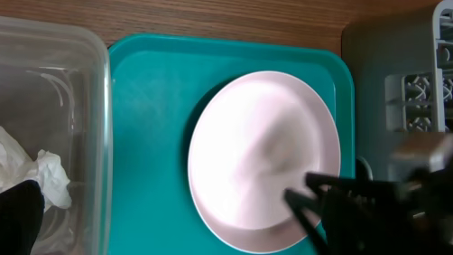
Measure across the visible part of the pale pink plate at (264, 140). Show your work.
Physical size ≈ 18.5 cm
Edge pixels: (218, 237), (303, 83)
Size in pixels = sqrt((303 - 218)^2 + (237 - 83)^2) = 176 px
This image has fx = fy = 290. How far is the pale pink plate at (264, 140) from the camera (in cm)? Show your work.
Distance from the camera = focal length * physical size / size in pixels = 290 * 18.5 / 176 = 30.5 cm
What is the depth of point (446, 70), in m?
0.414
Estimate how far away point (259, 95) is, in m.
0.323
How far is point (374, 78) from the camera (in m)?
0.334
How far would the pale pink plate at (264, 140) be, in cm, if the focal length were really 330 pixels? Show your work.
Distance from the camera = focal length * physical size / size in pixels = 330 * 18.5 / 176 = 34.7 cm
